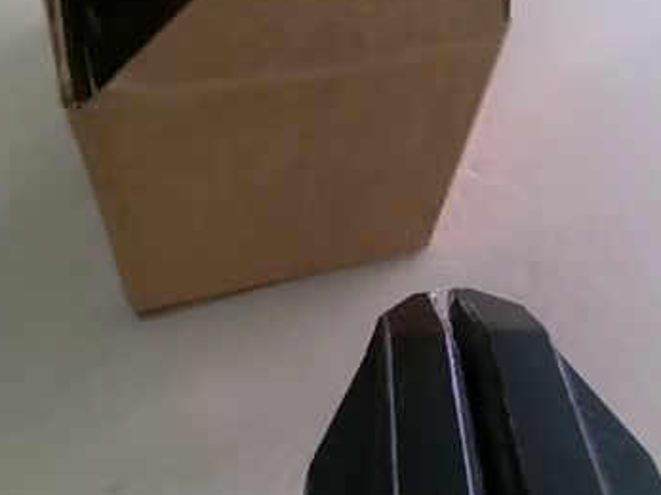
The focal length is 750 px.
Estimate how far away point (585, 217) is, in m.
0.160
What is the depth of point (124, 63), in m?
0.099
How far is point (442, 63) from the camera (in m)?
0.113
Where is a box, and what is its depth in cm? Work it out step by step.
Location: (280, 120)
Opposite edges: (58, 75), (490, 75)
Size in pixels = 490 − 58 = 432 px
Real size ≈ 6.3 cm
Distance = focal length × real size ÷ size in pixels = 750 × 6.3 ÷ 432 = 10.9 cm
